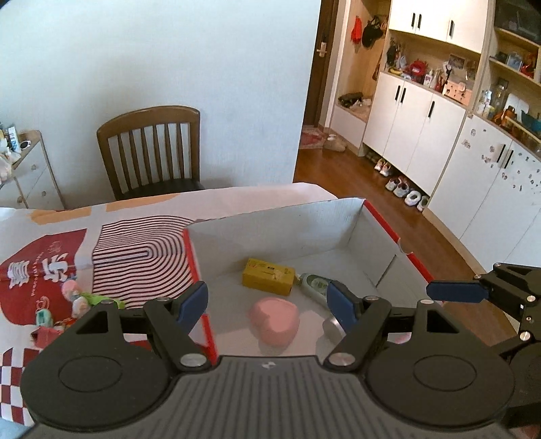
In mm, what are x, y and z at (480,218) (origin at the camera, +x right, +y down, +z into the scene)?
(1532, -45, 1346)

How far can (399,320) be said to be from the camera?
3.30 inches

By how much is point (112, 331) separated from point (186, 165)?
1181 millimetres

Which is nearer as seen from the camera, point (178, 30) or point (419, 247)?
point (178, 30)

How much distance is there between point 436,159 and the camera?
5.394 feet

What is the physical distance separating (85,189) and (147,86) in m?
0.601

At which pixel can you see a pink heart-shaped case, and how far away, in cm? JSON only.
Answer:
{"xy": [275, 321], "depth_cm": 31.1}

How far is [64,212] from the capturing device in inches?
17.51

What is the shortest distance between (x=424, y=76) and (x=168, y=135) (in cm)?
231.5

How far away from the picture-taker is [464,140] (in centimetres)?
135.1

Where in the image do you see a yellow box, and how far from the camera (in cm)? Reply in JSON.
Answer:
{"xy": [269, 276], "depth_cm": 35.3}

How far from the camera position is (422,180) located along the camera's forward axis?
1.835m

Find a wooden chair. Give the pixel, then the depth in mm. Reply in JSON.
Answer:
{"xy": [152, 149], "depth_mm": 1038}

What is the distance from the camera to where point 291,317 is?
1.039ft

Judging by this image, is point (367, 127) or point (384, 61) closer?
point (384, 61)

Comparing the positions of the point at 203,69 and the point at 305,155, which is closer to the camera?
the point at 203,69

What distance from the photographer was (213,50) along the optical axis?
85.2 centimetres

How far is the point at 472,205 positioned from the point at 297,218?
5.867 ft

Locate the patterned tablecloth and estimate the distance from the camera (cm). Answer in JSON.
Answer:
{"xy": [135, 250], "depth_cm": 37.9}

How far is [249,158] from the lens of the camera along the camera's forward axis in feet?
4.195

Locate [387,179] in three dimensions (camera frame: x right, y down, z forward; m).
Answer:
(1.174, -0.451, 2.268)
